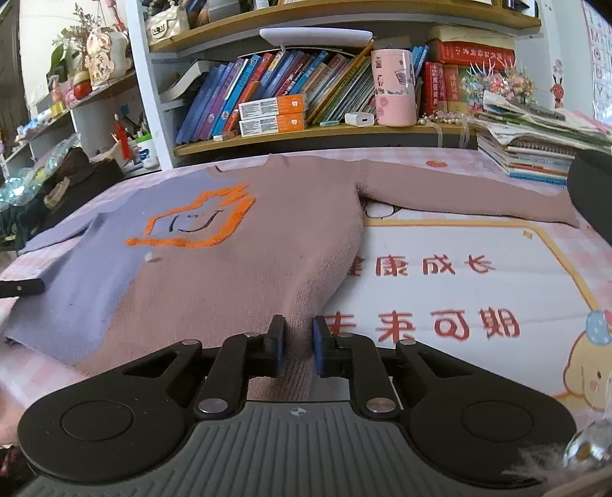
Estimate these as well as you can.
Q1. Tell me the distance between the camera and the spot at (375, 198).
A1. ~0.316m

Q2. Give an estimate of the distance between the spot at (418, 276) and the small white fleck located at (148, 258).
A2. ~0.242m

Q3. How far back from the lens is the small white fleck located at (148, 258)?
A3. ~0.255m

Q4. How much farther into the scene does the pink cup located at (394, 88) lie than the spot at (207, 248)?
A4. ~0.207m

